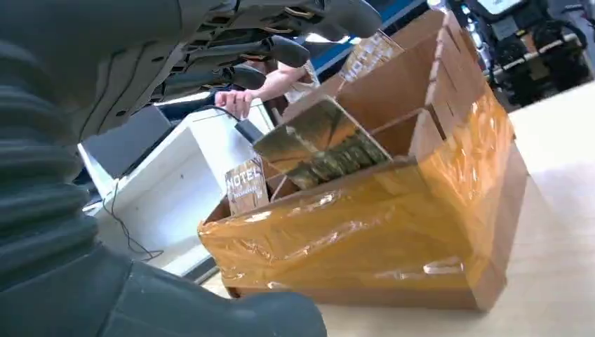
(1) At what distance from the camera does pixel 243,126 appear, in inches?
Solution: around 23.0 in
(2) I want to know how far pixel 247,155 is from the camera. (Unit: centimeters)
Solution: around 61.6 cm
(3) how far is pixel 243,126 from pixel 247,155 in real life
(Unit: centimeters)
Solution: around 6.2 cm
